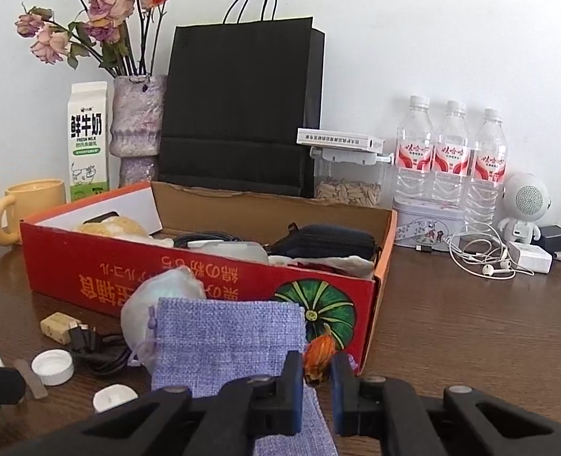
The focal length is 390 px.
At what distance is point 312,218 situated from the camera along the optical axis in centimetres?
45.9

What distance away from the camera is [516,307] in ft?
1.170

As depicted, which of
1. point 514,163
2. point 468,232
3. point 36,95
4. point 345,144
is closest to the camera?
point 345,144

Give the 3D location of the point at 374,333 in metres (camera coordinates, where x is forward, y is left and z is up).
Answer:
(0.305, -0.076, -0.085)

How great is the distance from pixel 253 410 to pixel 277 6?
718 mm

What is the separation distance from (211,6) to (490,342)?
729mm

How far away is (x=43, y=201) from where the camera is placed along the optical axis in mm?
463

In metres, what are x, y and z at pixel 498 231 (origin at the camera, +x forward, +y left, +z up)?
(0.592, -0.365, 0.000)

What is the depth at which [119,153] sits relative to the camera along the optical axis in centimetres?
65.5

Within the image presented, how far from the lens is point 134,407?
76 millimetres

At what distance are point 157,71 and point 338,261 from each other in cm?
63.0

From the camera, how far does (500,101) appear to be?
1.876 feet

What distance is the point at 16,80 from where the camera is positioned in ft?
2.851

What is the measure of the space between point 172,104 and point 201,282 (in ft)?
1.533

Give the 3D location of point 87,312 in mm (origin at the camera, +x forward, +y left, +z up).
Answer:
(303, 166, -68)

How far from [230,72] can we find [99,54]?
277 mm

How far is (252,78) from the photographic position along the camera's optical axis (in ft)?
1.901

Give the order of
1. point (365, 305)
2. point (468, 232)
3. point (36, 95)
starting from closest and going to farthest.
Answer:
1. point (365, 305)
2. point (468, 232)
3. point (36, 95)

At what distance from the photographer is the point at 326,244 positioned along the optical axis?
317mm

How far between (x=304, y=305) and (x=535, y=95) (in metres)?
0.593

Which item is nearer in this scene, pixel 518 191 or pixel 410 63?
pixel 518 191

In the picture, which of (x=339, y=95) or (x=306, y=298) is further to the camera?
(x=339, y=95)

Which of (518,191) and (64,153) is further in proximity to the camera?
(64,153)
